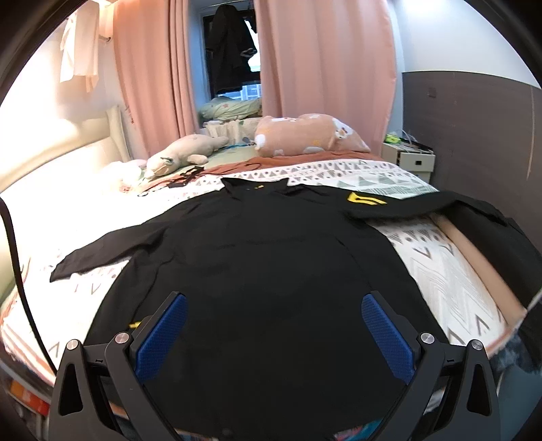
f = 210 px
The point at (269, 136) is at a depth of 1.04 m.
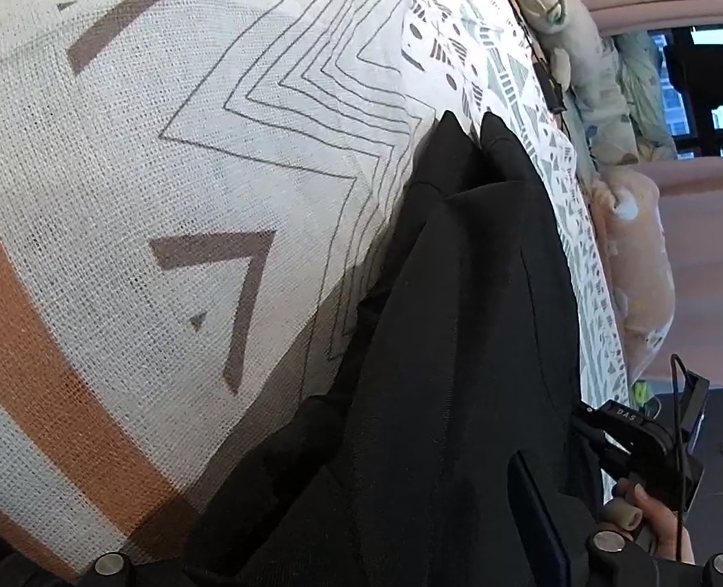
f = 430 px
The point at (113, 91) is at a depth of 0.08 m.
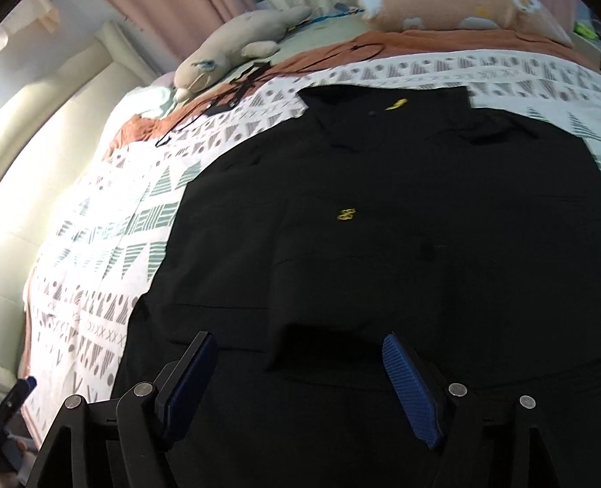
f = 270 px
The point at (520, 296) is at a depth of 0.14 m.
